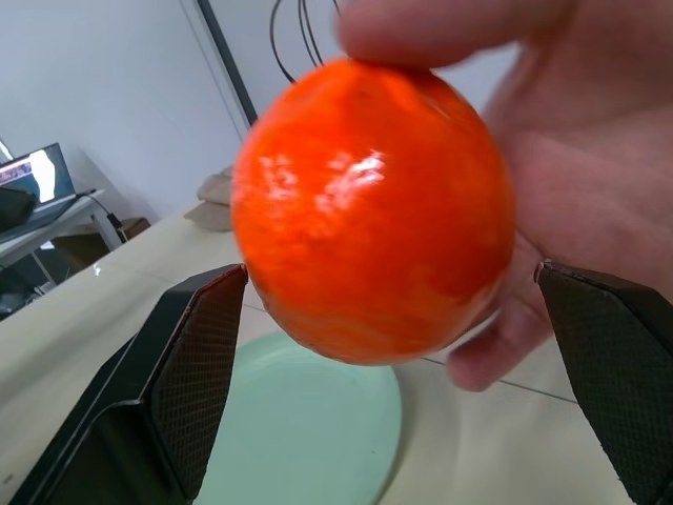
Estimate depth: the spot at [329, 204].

7.8 centimetres

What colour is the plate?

Pale mint green

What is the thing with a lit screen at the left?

It is an open laptop.

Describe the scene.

A hand holds a shiny, round, fruit-like object between two dark gripper fingers. Below it, a round plate rests on a pale surface. A laptop sits on a table in the background at the left, near a plain wall.

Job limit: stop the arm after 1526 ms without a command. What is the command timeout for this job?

1526 ms

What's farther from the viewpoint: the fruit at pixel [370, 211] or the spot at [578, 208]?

the spot at [578, 208]

